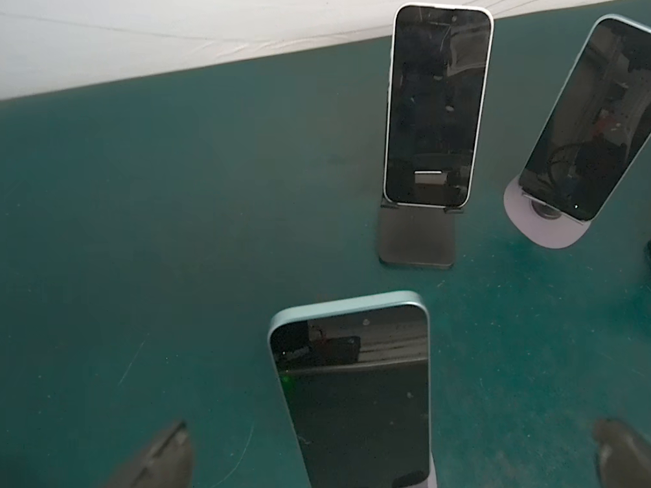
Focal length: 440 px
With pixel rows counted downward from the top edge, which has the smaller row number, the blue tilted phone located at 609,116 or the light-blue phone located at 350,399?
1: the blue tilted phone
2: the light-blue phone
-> 1
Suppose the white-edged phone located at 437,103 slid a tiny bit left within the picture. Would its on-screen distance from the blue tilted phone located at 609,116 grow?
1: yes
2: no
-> 1
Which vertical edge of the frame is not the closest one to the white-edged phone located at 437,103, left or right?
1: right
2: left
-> 2
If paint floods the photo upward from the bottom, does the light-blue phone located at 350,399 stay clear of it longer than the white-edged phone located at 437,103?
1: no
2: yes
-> 1
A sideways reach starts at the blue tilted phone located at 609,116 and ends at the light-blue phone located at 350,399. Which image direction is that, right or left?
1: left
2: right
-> 1
